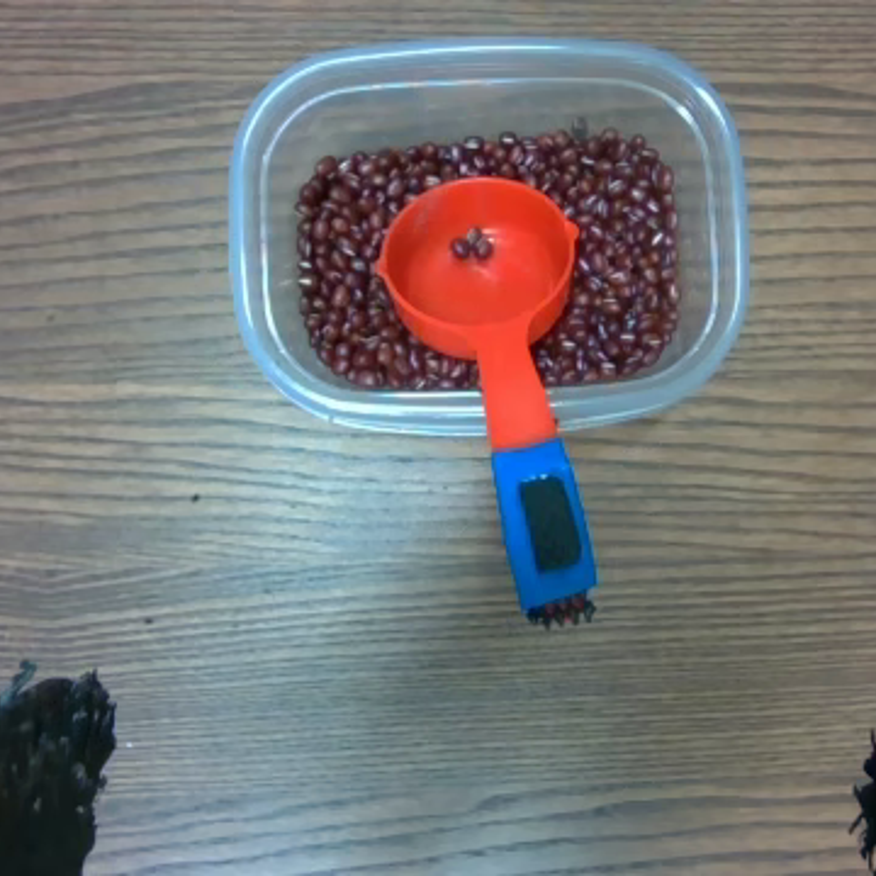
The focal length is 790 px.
**Question:** Would the gripper still be short of the tub located at (276, 147) after advancing 9 centimeters in the direction it points? Answer yes or no.
**Answer:** yes

**Question:** Is the tub located at (276, 147) on the gripper's right or left side?
**Answer:** left

**Question:** Find how much the tub located at (276, 147) is above or below the end effector axis, per the wrist camera.
**Answer:** up by 5.1 centimeters

